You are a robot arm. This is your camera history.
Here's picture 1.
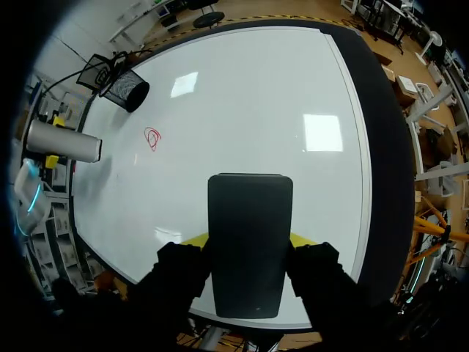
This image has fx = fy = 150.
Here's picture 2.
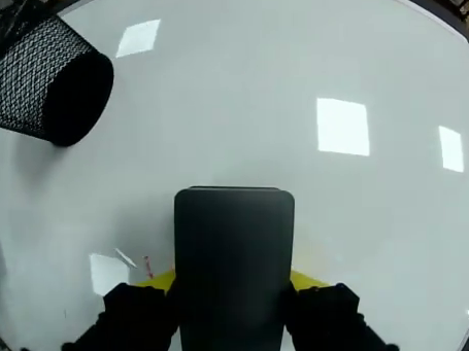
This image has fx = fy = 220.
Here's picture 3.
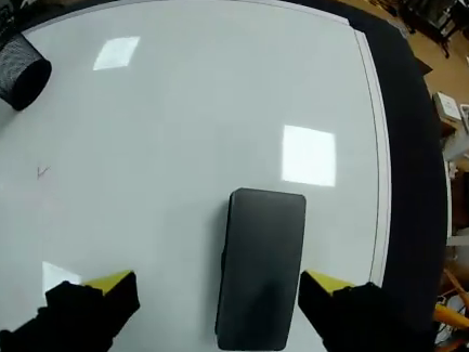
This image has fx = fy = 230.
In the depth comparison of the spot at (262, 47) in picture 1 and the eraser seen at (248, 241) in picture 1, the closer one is the eraser seen at (248, 241) in picture 1.
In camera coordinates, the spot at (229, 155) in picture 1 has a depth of 0.202 m.
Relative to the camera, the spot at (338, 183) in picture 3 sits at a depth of 0.186 m.
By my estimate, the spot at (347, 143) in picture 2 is 0.114 m from the camera.
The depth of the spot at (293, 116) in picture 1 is 0.191 m.
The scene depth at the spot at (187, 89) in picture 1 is 0.231 m.
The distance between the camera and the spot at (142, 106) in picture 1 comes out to 0.254 m.
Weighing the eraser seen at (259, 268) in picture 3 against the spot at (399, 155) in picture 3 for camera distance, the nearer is the eraser seen at (259, 268) in picture 3.
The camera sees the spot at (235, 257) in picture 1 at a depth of 0.084 m.
